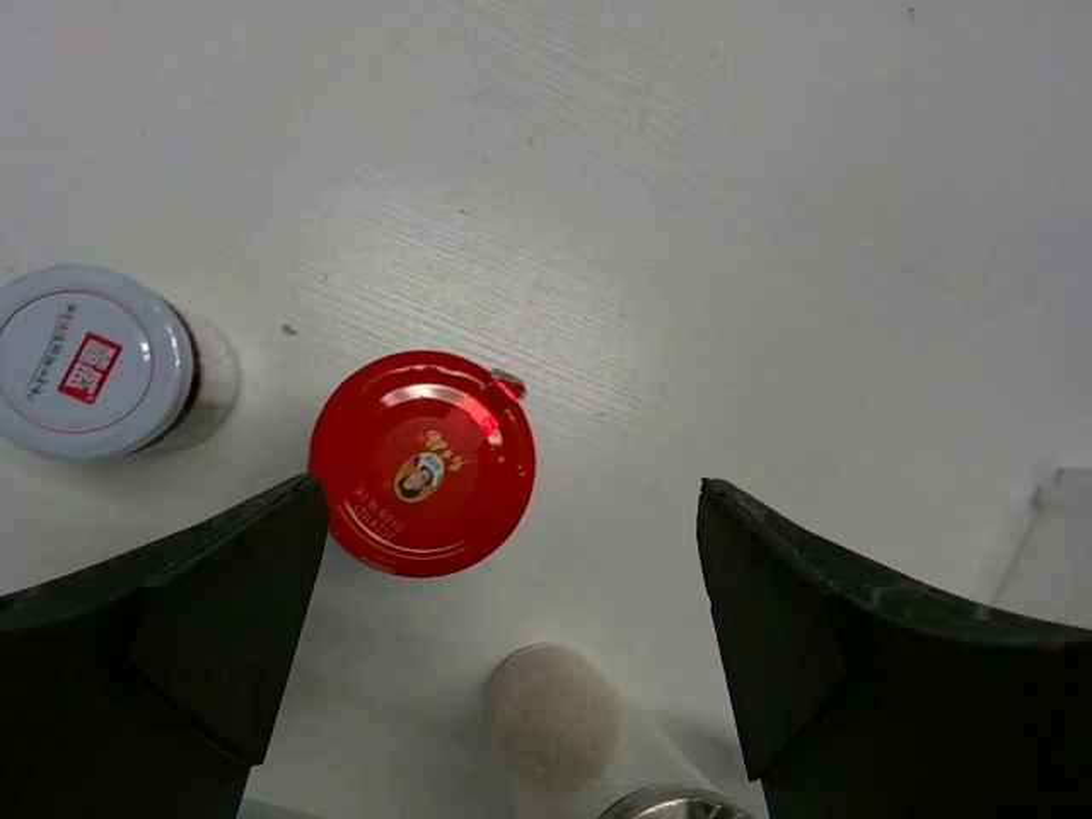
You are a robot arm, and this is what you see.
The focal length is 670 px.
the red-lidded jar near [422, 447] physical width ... 6 cm.
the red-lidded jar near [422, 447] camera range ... 19 cm.
